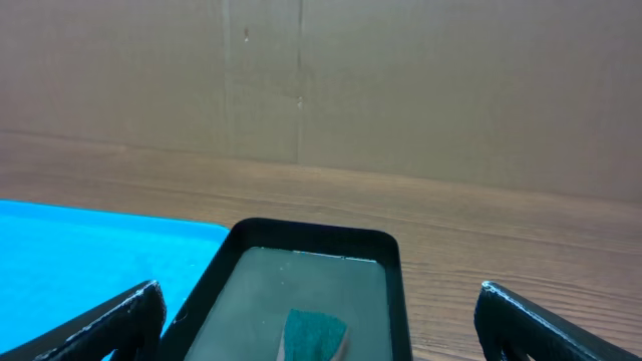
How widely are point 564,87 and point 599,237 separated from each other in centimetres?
23.7

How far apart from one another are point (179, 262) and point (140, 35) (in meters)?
0.471

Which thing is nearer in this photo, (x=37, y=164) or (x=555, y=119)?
(x=555, y=119)

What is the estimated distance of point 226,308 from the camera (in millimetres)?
316

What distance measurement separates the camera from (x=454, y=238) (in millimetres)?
443

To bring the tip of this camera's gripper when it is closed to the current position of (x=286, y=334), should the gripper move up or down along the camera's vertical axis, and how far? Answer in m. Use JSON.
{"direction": "down", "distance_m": 0.104}

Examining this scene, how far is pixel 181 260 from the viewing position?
37.8 centimetres

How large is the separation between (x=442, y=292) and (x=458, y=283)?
28 mm

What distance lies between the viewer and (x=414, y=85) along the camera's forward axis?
1.829 feet

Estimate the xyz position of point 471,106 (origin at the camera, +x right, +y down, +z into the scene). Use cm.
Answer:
(26.3, -12.4, 55.3)

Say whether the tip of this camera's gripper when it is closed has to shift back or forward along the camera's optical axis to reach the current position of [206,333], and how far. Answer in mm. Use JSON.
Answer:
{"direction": "forward", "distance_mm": 195}

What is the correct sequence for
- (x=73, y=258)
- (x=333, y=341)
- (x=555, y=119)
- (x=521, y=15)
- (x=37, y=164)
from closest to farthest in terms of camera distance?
(x=333, y=341), (x=73, y=258), (x=521, y=15), (x=555, y=119), (x=37, y=164)

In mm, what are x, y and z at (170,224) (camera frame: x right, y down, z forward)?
(-195, 59, 427)

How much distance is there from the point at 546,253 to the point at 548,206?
0.500 feet

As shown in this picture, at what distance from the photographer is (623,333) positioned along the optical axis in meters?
0.309

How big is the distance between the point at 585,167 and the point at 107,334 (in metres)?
0.704

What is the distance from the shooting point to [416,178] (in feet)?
2.014

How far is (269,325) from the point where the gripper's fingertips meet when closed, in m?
0.233

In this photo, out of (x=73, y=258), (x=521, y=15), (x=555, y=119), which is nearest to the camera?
(x=73, y=258)

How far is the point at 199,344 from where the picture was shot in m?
0.279

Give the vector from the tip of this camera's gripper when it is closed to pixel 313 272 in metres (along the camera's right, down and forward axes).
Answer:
(-0.005, 0.070, 0.271)

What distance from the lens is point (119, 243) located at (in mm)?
402

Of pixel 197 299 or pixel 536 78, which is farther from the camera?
pixel 536 78

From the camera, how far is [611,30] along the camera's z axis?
478 millimetres

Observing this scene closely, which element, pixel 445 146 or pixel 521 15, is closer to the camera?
pixel 521 15

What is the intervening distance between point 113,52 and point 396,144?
57.9cm

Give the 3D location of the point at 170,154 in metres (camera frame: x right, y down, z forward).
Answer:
(-0.306, -0.050, 0.671)
